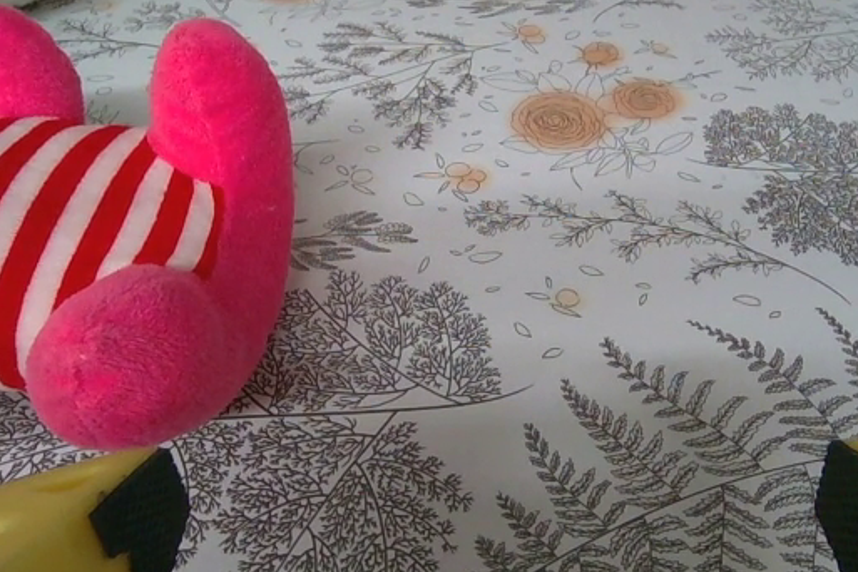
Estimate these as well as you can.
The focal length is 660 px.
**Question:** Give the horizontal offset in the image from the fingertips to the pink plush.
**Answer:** 90 millimetres to the left, approximately.

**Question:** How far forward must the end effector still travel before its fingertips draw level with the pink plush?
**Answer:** Around 68 millimetres forward.

